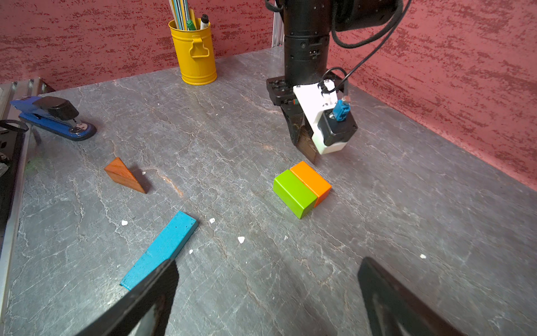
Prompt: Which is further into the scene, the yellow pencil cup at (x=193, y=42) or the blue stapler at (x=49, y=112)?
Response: The yellow pencil cup.

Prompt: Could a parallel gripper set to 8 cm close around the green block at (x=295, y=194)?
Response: Yes.

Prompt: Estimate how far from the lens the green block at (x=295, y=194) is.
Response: 26.4 cm.

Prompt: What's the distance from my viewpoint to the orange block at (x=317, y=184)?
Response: 27.5 cm.

